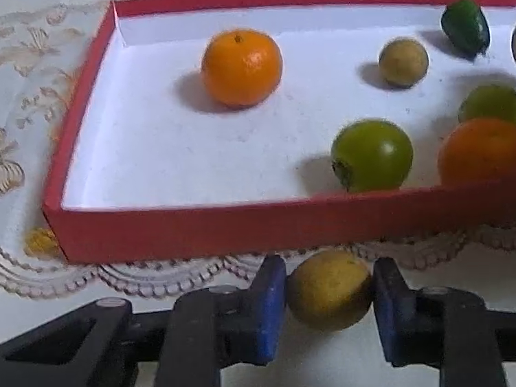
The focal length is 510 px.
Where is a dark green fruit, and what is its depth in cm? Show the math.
Pixel: (466, 29)
Endpoints: (452, 3), (482, 53)
Apparent span = √((482 - 452)² + (53 - 3)²) = 58 px
Real span ≈ 3.9 cm
Distance = focal length · real span / apparent span = 510 · 3.9 / 58 = 34.3 cm
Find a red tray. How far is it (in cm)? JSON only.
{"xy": [157, 174], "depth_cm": 23.5}
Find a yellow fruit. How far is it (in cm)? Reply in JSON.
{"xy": [329, 292], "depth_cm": 13.3}
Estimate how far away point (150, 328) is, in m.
0.092
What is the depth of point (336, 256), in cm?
14.2
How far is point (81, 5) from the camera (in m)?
0.379
